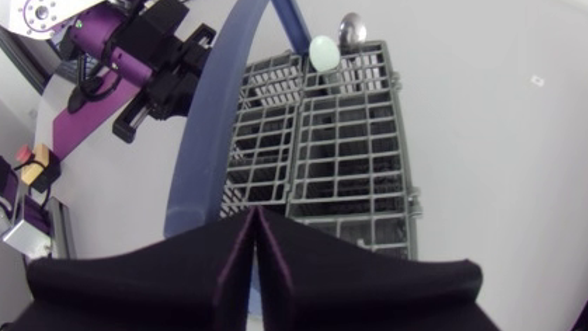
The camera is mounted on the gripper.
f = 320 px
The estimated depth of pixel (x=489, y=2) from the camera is forty-three centimetres.
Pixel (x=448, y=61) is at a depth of thirty-eight centimetres.
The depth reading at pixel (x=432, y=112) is thirty-four centimetres.
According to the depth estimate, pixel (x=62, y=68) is ninety-three centimetres from the camera.
